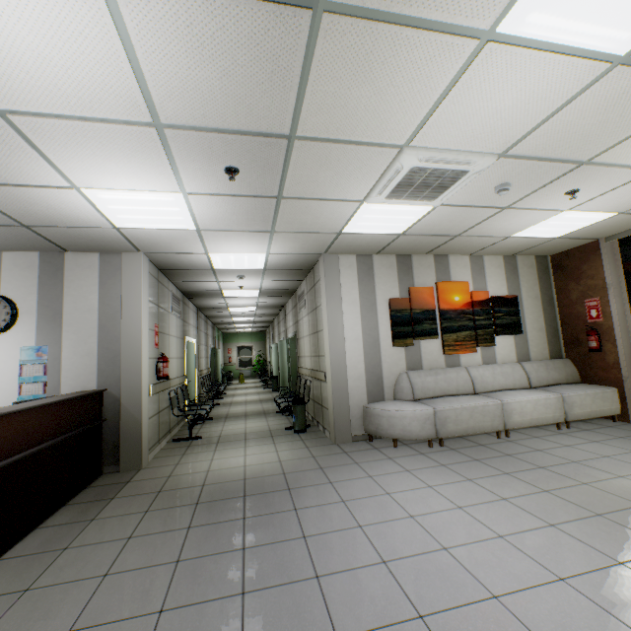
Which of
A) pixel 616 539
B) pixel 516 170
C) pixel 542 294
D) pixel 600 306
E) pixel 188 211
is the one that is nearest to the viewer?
pixel 616 539

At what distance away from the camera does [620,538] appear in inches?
94.2

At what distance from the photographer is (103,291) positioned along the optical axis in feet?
15.9

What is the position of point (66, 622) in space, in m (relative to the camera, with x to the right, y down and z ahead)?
(-1.52, 1.88, 1.93)

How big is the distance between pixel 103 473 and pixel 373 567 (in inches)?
165

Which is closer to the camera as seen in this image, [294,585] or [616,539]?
[294,585]

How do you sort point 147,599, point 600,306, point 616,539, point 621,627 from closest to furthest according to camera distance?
point 621,627 < point 147,599 < point 616,539 < point 600,306

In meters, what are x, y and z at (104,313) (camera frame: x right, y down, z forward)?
(-3.23, -0.04, 4.82)

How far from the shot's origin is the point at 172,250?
198 inches

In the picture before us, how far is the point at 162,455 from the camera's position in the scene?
17.2 feet

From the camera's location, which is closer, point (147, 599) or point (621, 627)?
point (621, 627)

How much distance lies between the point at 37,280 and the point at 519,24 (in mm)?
6120

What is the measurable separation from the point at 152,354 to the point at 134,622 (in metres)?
4.10

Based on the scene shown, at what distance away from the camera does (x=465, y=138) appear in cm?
272

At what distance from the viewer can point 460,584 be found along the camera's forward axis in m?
2.04

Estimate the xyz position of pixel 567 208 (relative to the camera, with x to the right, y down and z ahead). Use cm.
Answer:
(346, -147, 434)

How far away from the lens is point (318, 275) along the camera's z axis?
6.12 metres

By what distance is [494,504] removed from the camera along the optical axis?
302 cm

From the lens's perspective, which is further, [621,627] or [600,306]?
[600,306]

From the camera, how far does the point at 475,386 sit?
18.7ft

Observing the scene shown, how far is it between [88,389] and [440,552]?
16.1 feet

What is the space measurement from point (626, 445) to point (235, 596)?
17.7ft

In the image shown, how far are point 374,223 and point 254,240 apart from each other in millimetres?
1786
